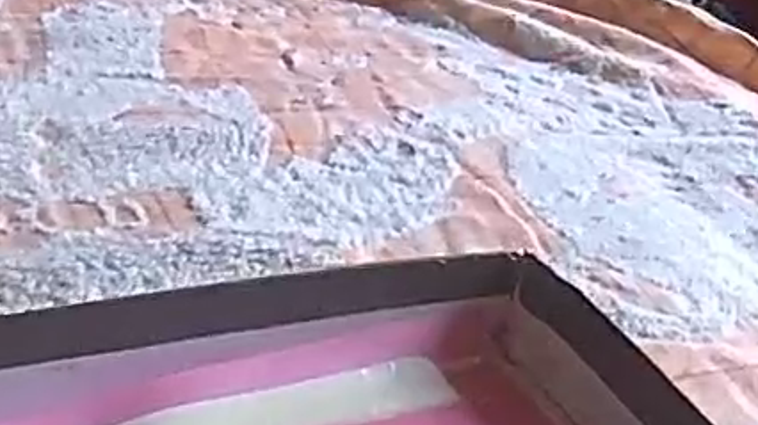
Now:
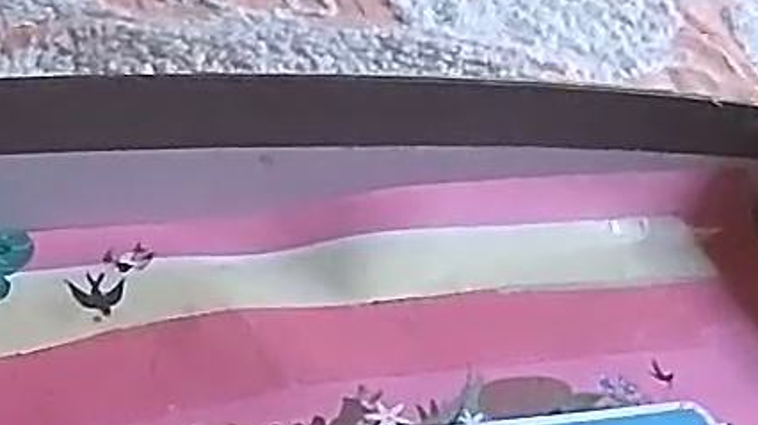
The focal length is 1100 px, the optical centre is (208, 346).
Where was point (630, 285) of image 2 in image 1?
[375, 419]
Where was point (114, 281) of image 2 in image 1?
out of view
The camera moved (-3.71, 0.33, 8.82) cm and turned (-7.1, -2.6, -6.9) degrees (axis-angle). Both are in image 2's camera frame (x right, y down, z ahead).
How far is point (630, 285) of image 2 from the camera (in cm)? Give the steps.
Match in image 1: (375, 419)
Lens distortion: too large to triangulate
Depth ≈ 26.6 cm
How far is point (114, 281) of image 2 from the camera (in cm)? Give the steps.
Match in image 1: out of view, so can't triangulate
Depth ≈ 23.1 cm
